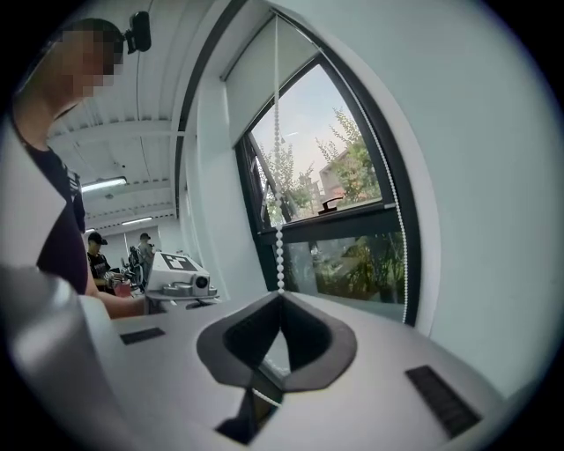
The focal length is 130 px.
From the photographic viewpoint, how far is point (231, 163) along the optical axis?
76.9cm

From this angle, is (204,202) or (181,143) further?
(181,143)

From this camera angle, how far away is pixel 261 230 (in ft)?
2.655

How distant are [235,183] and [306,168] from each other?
435 mm

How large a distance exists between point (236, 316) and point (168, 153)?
293.4cm

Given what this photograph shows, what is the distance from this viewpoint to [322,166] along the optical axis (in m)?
0.634

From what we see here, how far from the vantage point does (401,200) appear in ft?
0.862

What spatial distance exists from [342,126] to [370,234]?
19.53 inches

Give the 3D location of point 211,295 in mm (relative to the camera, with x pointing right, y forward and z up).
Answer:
(-107, 172, -101)

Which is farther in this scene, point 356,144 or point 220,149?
point 220,149

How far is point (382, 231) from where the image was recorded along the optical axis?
1.152ft

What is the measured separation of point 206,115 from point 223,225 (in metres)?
0.778

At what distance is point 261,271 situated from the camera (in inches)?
32.11

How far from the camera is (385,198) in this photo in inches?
12.47

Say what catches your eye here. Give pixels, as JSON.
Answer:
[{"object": "chain", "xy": [405, 256]}, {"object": "pale blind", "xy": [252, 79]}]

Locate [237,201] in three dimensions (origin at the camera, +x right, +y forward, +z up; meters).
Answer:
(-0.282, 0.773, 0.160)

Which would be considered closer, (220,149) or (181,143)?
(220,149)

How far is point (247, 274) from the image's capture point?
754 mm
